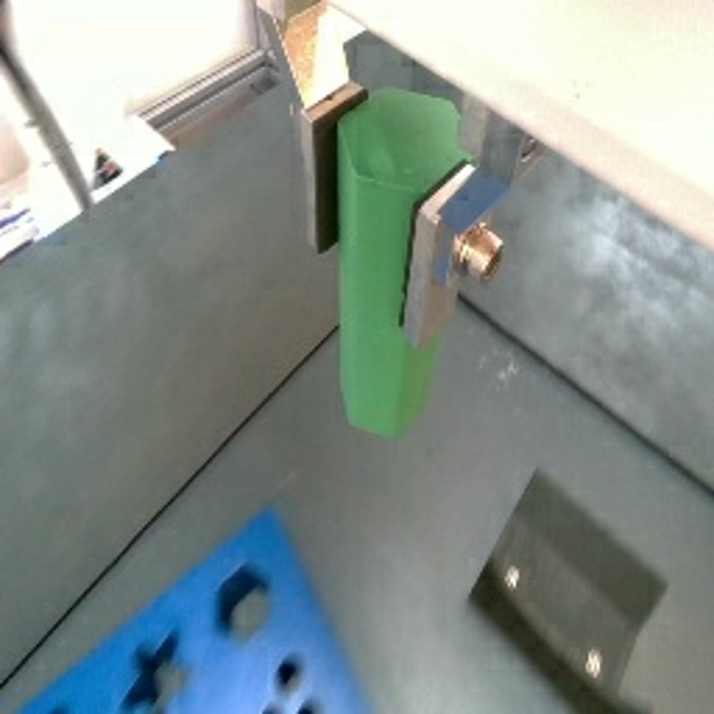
the spot at pixel (617, 679) distance from lens: 348mm
estimated depth of the spot at pixel (168, 556): 404mm
the spot at pixel (177, 405) distance from viewpoint: 425mm
the spot at pixel (149, 389) depth value: 410mm
the spot at pixel (246, 163) observed depth: 465mm
the spot at pixel (168, 556) to the spot at pixel (149, 389) straight line: 118mm
